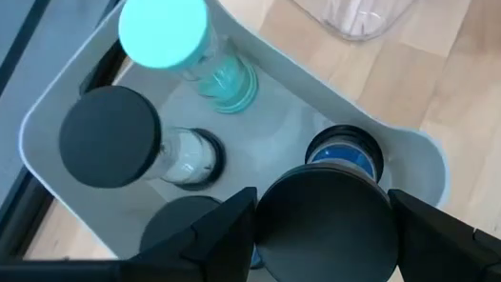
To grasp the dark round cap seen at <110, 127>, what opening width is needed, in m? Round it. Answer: 0.05m
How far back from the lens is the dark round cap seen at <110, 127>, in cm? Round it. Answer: 13cm
